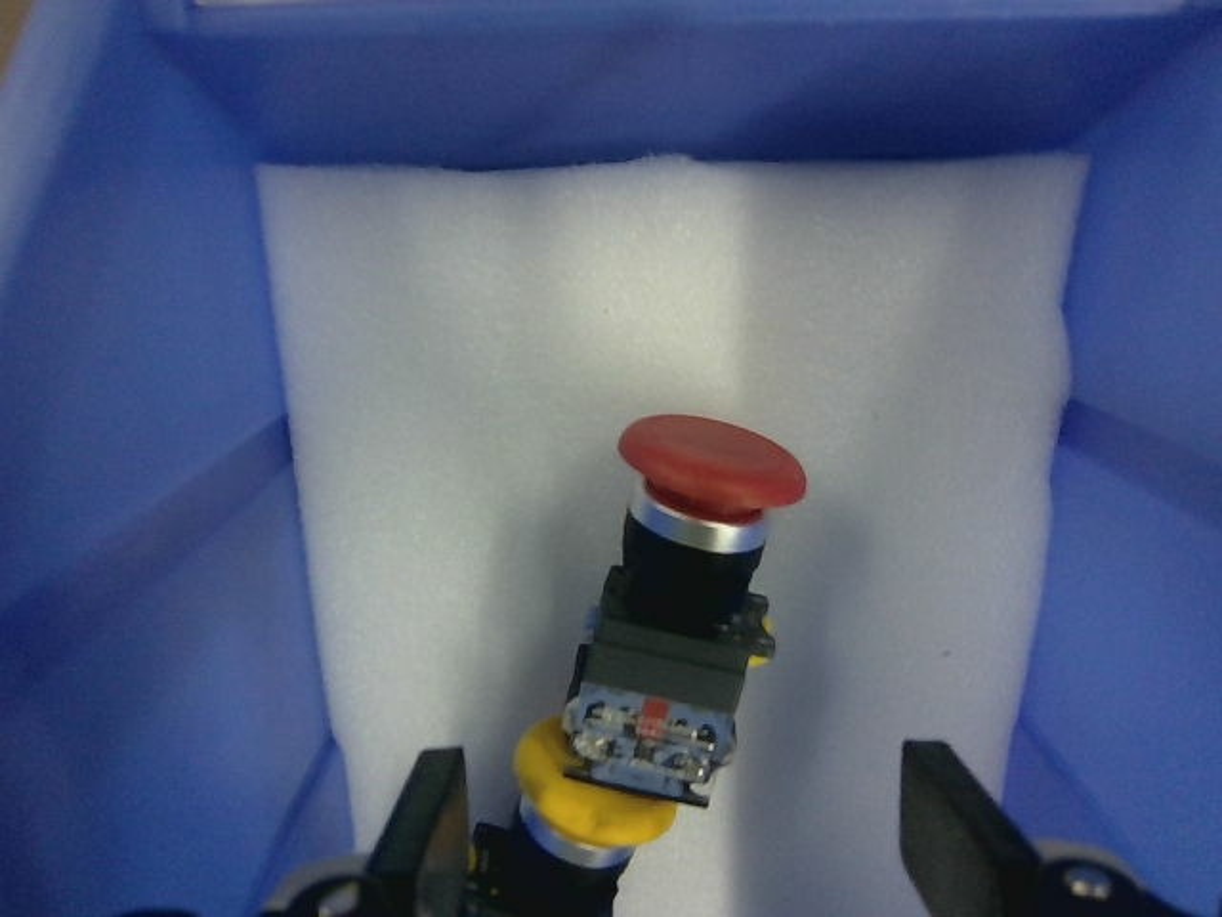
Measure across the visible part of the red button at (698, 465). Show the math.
Physical span ≈ 3.8 cm
Endpoints: (620, 446), (803, 492)
Apparent span = √((803 − 620)² + (492 − 446)²) = 189 px
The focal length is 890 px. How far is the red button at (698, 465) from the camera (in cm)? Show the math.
Distance = focal length × physical span ÷ apparent span = 890 × 3.8 ÷ 189 = 17.9 cm
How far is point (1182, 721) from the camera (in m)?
0.17
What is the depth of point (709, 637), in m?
0.17
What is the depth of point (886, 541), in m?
0.21
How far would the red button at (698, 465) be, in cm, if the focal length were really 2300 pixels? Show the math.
Distance = focal length × physical span ÷ apparent span = 2300 × 3.8 ÷ 189 = 46.2 cm
